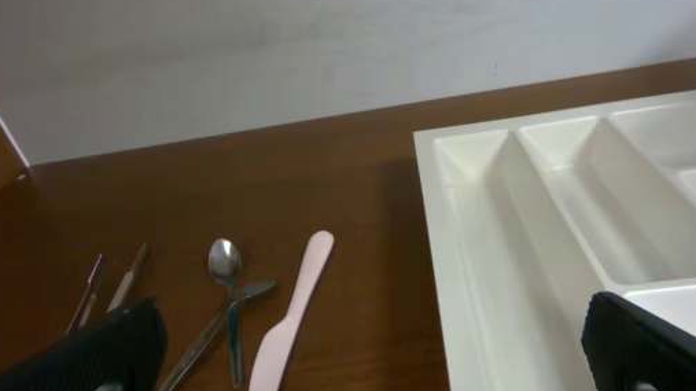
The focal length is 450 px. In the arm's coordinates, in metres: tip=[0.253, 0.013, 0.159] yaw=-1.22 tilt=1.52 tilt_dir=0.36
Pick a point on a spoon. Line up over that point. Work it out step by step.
Spoon: at (225, 258)
Going straight down, the gripper lands: below the picture
Offset right in the picture ≈ -0.154 m
Offset up in the picture ≈ 0.215 m
Picture right, in the arm's axes = (cos(yaw), sin(yaw)) = (cos(-1.22), sin(-1.22)) = (0.344, -0.939)
Picture up, in the arm's axes = (-sin(yaw), cos(yaw)) = (0.939, 0.344)
Move = offset right × picture right + offset up × picture up = -0.154 × (0.344, -0.939) + 0.215 × (0.939, 0.344) = (0.149, 0.219) m
Target = tip + move = (0.253, 0.013) + (0.149, 0.219) = (0.402, 0.232) m
Length of the move = √(0.149² + 0.219²) = 0.265 m
Lined up before moving (within 0.02 m)? 0.265 ≥ 0.02, so no
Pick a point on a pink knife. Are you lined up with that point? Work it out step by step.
Pink knife: at (273, 351)
Going straight down, the gripper lands: below the picture
Offset right in the picture ≈ -0.100 m
Offset up in the picture ≈ 0.132 m
Picture right, in the arm's axes = (cos(yaw), sin(yaw)) = (cos(-1.22), sin(-1.22)) = (0.344, -0.939)
Picture up, in the arm's axes = (-sin(yaw), cos(yaw)) = (0.939, 0.344)
Move = offset right × picture right + offset up × picture up = -0.100 × (0.344, -0.939) + 0.132 × (0.939, 0.344) = (0.090, 0.139) m
Target = tip + move = (0.253, 0.013) + (0.090, 0.139) = (0.343, 0.152) m
Length of the move = √(0.090² + 0.139²) = 0.166 m
Lined up (within 0.02 m)? 0.166 ≥ 0.02, so no
